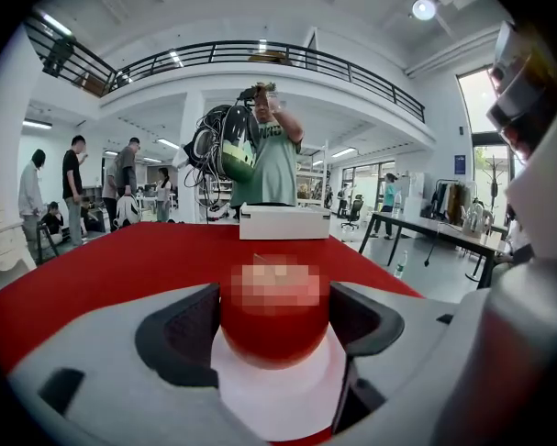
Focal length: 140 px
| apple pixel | column 274, row 318 |
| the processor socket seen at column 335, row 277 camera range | not in this picture |
